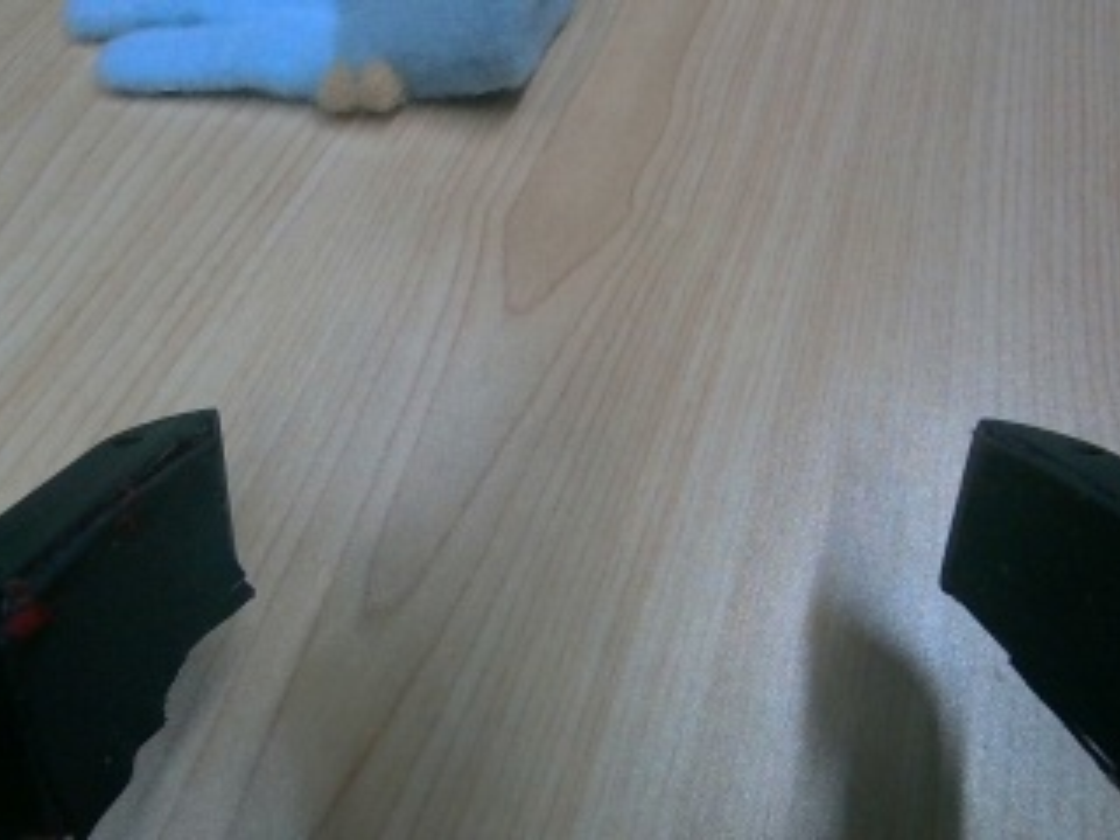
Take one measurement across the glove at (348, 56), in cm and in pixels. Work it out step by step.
True span ≈ 10.4 cm
Edges: (99, 56), (540, 56)
Span in the image = 540 - 99 = 441 px
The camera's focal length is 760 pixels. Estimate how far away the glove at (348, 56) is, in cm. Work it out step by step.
Depth = focal length · true span / span in the image = 760 · 10.4 / 441 = 17.9 cm
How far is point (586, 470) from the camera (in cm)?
12.1
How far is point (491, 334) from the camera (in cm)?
13.7
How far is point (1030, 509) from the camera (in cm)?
7.7
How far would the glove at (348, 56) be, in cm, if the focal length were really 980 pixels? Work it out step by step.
Depth = focal length · true span / span in the image = 980 · 10.4 / 441 = 23.1 cm
